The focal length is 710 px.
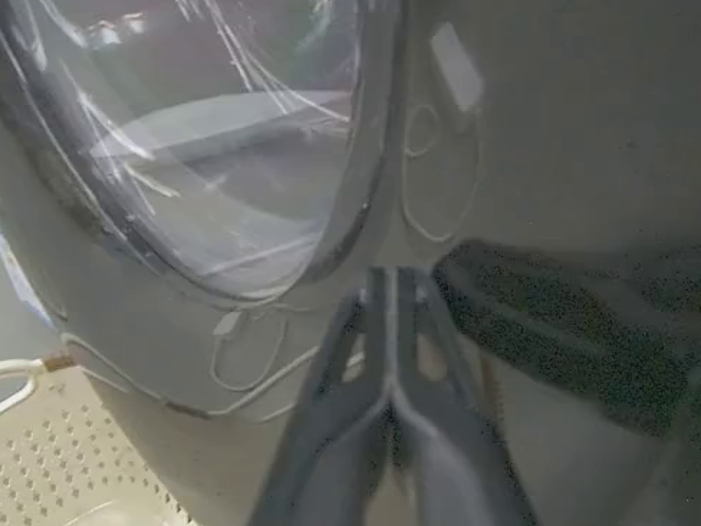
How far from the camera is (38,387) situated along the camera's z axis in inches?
19.00

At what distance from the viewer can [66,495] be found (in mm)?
541

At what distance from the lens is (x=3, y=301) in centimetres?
72.1

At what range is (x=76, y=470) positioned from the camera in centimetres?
53.8

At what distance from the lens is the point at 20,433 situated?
0.490 meters
